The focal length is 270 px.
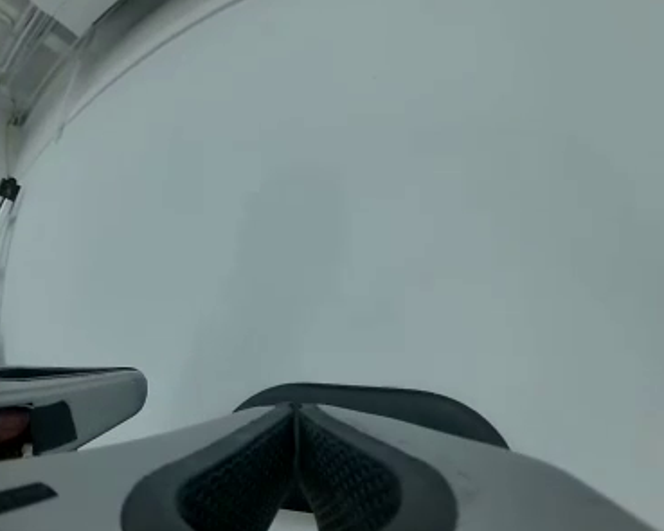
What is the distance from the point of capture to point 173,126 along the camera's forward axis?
24.88 inches

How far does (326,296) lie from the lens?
420mm

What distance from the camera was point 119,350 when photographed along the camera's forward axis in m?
0.54

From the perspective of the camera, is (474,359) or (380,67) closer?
(474,359)

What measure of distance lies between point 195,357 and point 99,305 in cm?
41.6

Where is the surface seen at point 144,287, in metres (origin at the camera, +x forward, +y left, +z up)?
(0.548, 0.439, -0.051)

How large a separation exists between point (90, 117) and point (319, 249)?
139.2cm

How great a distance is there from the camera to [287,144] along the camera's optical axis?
0.50 m

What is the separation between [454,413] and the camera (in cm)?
31.6

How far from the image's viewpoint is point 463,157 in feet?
1.30

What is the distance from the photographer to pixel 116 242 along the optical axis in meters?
0.62

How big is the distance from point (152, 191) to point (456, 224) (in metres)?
0.70

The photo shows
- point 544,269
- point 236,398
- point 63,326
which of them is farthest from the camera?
point 63,326

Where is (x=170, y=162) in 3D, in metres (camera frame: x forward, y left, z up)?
(0.602, 0.412, 0.271)

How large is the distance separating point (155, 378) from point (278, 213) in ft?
1.47

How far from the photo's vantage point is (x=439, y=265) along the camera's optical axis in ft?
1.25

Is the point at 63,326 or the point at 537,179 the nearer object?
the point at 537,179

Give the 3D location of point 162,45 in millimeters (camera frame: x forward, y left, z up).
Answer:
(803, 661, 917)

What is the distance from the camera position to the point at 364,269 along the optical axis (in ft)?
1.35

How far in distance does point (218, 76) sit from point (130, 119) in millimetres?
419

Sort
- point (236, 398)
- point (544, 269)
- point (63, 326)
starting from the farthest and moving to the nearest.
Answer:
point (63, 326), point (236, 398), point (544, 269)

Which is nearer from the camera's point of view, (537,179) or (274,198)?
(537,179)

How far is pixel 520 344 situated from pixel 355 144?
400 millimetres
